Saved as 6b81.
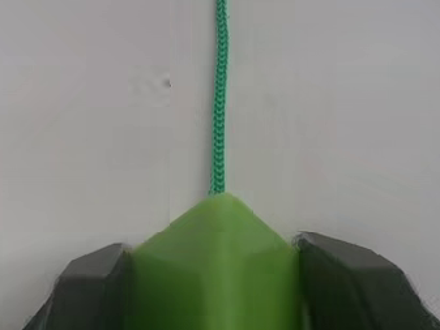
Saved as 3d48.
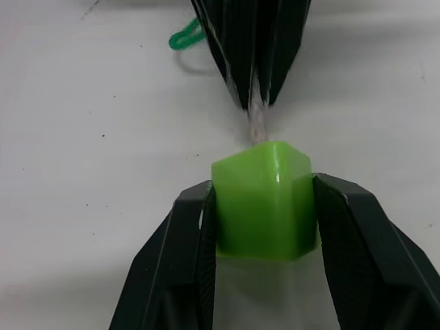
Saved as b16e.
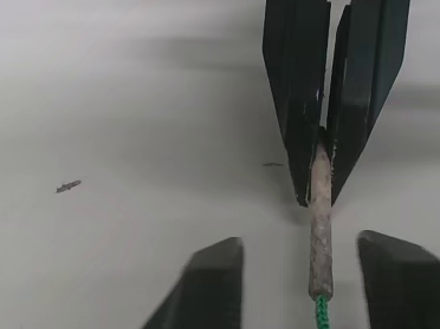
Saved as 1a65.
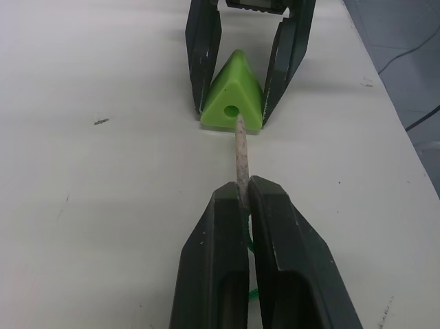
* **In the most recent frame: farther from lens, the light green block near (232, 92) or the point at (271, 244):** light green block near (232, 92)
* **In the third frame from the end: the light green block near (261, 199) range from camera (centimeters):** 8
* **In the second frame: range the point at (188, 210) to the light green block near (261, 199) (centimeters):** 2
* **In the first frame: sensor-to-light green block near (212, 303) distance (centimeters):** 8
